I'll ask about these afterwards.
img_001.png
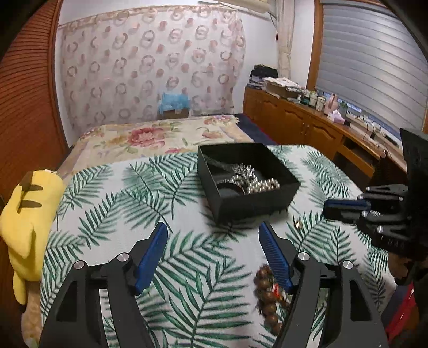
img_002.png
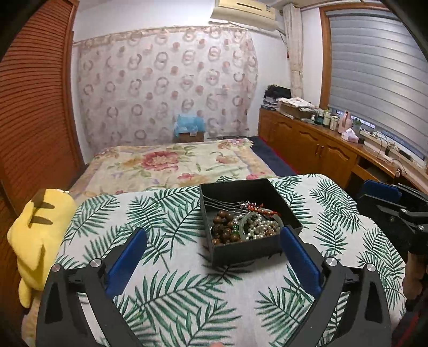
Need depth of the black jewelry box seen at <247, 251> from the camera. Close to 0.20 meters.
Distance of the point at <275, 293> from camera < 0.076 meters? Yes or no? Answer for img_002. no
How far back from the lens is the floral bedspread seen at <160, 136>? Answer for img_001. 1.06 meters, roughly.
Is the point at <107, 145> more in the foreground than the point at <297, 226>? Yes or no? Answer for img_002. no
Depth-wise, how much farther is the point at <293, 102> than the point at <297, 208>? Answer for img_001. Depth difference is 1.17 meters.
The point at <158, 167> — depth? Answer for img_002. The depth is 1.03 meters.
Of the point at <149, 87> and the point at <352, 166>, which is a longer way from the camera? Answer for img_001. The point at <149, 87> sits farther back.
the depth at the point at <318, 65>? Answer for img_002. The camera is 1.31 meters from the point at <318, 65>.
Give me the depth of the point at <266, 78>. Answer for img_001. The depth is 1.62 meters.
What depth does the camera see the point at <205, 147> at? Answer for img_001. Close to 0.28 meters.
